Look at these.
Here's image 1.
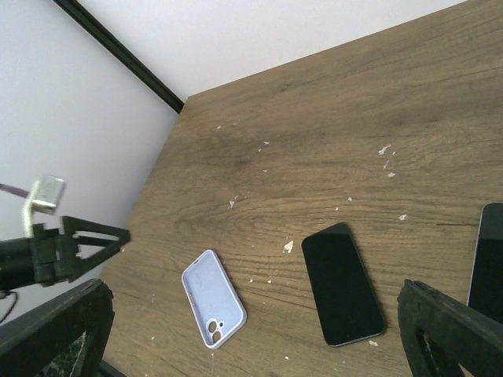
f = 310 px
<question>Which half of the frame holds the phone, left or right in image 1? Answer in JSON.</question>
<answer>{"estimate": "right"}</answer>
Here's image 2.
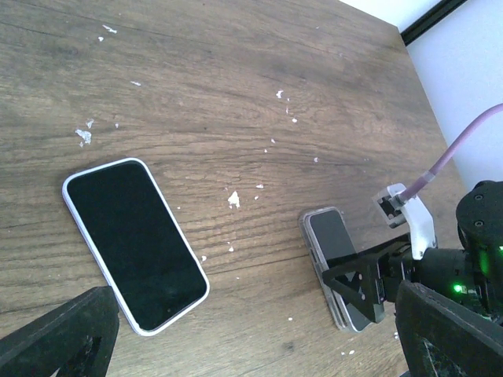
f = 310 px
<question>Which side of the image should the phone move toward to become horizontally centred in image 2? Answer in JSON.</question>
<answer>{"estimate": "right"}</answer>
